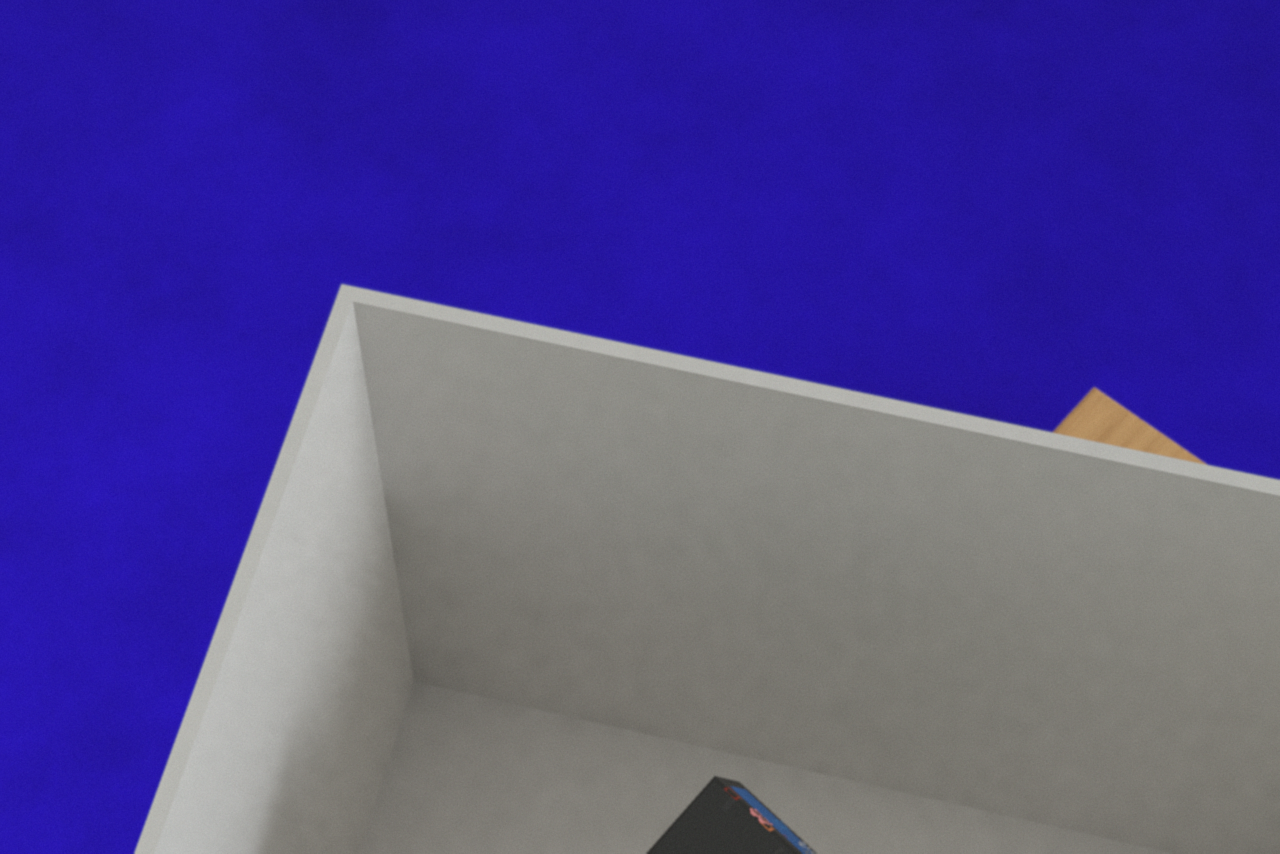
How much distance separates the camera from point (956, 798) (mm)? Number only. 839
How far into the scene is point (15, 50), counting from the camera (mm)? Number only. 996
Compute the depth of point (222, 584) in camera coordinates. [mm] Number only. 884
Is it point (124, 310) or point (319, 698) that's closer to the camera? point (319, 698)
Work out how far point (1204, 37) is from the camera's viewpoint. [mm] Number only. 1000
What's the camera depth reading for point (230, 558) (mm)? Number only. 889
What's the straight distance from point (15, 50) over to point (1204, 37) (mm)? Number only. 433
